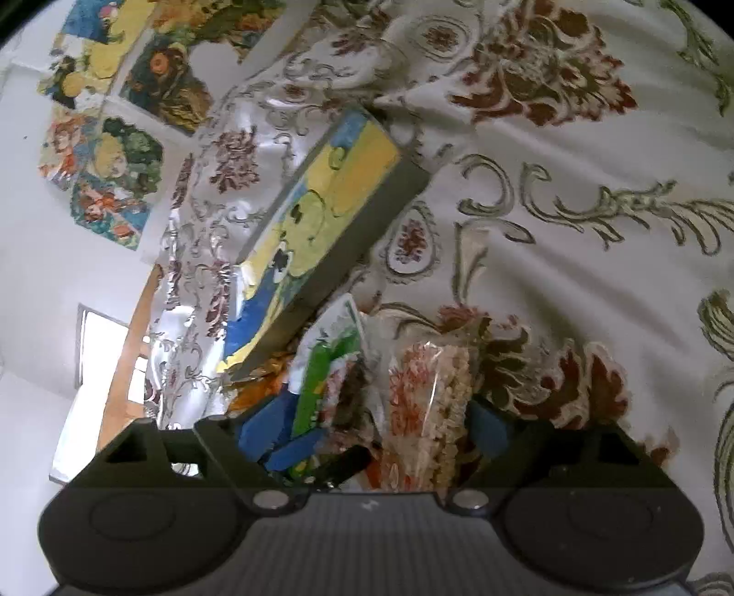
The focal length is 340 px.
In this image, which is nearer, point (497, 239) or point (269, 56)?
point (497, 239)

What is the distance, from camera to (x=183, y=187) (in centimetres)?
77.3

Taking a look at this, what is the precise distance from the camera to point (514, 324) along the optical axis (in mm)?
165

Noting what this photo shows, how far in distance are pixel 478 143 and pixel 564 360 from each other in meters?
0.174

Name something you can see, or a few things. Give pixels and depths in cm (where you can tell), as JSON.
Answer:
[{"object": "floral cloth", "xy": [574, 206], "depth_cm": 15.9}, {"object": "cracker pack", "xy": [427, 408]}]

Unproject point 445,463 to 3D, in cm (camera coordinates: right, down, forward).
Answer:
(3.1, 6.2, 13.3)

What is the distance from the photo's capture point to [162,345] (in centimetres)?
66.6

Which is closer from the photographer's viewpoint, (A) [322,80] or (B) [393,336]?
(B) [393,336]

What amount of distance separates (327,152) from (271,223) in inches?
6.16

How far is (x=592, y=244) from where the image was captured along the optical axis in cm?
14.7

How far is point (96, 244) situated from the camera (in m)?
1.084

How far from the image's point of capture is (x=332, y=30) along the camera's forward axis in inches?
25.02

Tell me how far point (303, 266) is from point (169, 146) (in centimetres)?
93.9

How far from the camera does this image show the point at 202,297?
0.676 m

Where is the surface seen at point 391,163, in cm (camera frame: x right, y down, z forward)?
(2.1, -16.9, 34.6)

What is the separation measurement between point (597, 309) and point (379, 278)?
186 mm

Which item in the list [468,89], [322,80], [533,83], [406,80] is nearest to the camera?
[533,83]

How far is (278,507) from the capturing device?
0.052 meters
